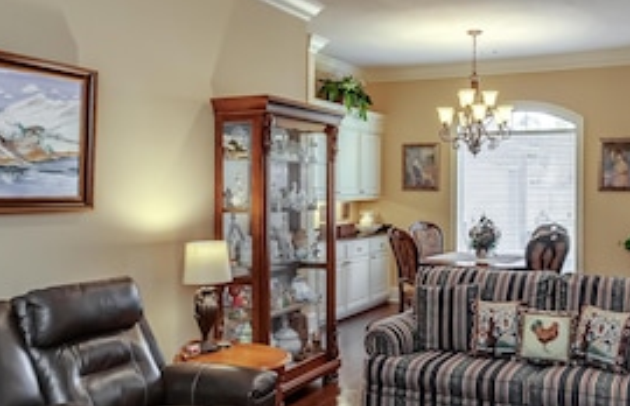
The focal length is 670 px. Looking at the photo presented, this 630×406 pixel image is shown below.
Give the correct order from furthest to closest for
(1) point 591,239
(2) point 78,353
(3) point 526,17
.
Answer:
(1) point 591,239 → (3) point 526,17 → (2) point 78,353

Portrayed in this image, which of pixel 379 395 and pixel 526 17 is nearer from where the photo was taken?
pixel 379 395

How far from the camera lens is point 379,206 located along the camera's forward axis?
28.9 ft

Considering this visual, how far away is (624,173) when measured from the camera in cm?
715

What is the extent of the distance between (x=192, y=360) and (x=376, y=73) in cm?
567

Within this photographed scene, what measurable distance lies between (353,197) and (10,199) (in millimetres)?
5102

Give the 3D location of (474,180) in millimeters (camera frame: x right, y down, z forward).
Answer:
(2032, -275, 8279)

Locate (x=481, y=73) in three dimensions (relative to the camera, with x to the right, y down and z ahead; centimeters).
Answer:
(206, -157, 805)

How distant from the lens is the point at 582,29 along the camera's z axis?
20.7 feet

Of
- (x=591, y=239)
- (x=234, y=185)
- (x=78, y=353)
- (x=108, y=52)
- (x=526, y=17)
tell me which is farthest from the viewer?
(x=591, y=239)

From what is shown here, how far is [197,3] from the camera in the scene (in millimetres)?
4530

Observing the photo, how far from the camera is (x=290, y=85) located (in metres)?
5.50

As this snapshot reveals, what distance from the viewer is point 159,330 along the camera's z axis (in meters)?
4.26

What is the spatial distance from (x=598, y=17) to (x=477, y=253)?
7.95 feet

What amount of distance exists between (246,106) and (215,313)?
1373 millimetres

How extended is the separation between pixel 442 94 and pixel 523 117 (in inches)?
41.7

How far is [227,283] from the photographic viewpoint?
13.8 ft

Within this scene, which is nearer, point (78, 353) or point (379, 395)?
point (78, 353)

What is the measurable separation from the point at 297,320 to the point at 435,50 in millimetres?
3879

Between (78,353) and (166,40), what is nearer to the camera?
(78,353)

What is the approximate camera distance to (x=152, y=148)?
13.8ft

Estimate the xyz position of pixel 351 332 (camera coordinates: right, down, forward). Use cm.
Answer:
(41, 138, 709)

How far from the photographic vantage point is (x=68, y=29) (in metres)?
3.68
